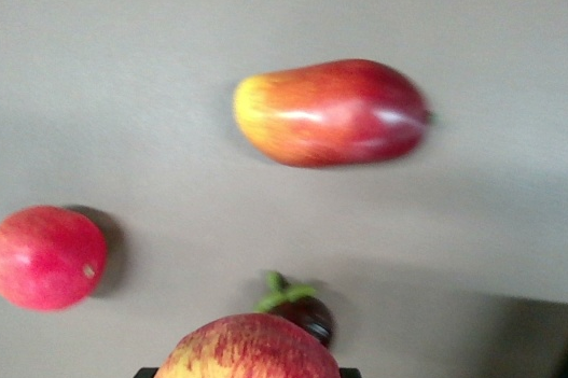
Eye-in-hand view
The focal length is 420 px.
Query: Which has less clearance from the photo's bottom edge, the mango or the dark fruit at <296, 307>?
[A] the dark fruit
[B] the mango
Result: [A]
Query: If a scanner read the photo column by column starting from the left, which would it reach first: the dark fruit at <296, 307> or the plain round red fruit at <44, 255>?
[A] the plain round red fruit
[B] the dark fruit
Result: [A]
Query: One person says the mango is left of the plain round red fruit at <44, 255> in the camera view; another says right. Which word did the mistaken person use: left or right?
[A] right
[B] left
Result: [B]
